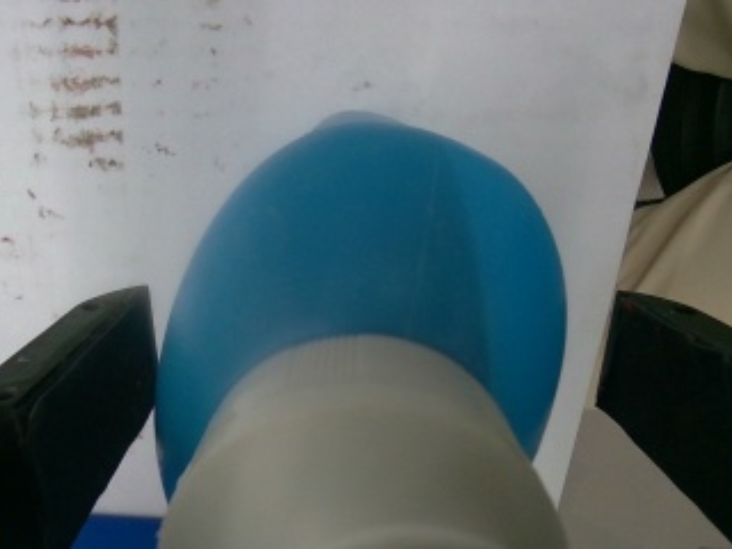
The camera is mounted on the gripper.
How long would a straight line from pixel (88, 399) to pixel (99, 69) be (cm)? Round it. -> 18
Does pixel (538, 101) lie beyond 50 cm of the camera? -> No.
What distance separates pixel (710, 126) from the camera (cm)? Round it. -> 41
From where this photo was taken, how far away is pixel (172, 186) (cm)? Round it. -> 21
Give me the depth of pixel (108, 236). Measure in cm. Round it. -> 22
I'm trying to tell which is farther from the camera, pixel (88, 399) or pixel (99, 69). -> pixel (99, 69)
